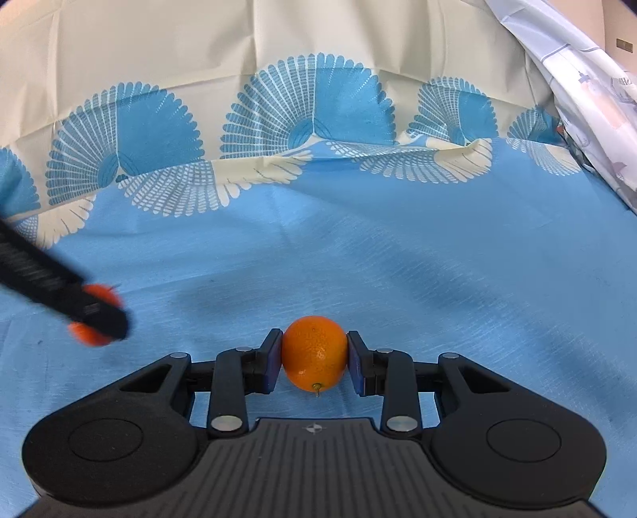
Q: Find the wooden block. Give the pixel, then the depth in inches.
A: not visible
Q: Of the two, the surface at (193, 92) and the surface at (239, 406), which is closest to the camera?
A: the surface at (239, 406)
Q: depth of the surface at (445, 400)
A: around 2.9 in
